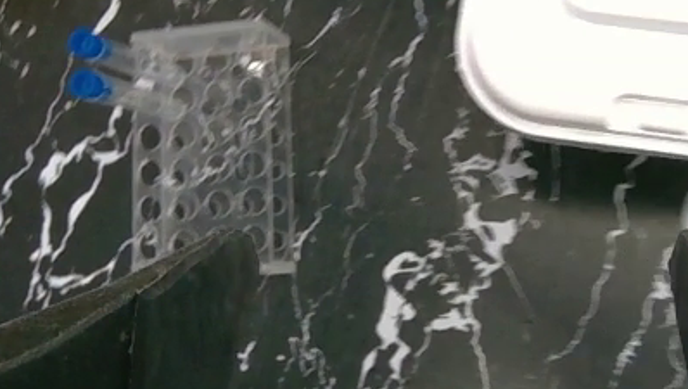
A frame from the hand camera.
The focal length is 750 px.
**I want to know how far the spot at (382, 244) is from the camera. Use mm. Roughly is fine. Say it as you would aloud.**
Four hundred seven millimetres

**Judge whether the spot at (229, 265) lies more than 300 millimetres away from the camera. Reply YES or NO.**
NO

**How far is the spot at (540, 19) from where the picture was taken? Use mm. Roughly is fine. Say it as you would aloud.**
Two hundred thirty-six millimetres

